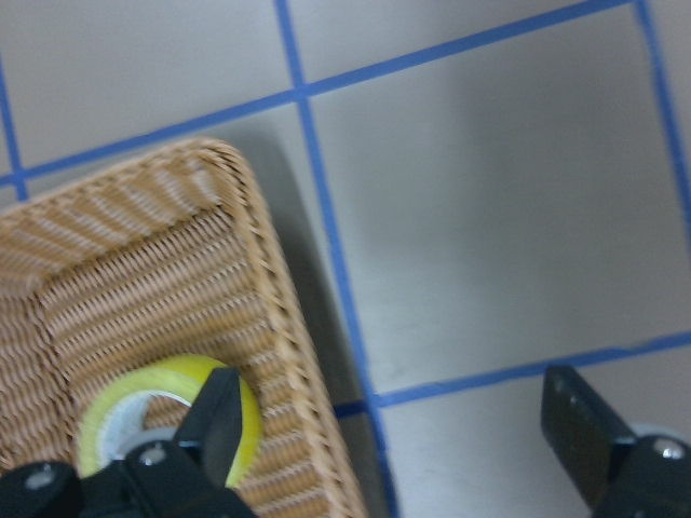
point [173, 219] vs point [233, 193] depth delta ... 5.3 centimetres
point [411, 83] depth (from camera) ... 36.0 centimetres
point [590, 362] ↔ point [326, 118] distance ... 25.4 centimetres
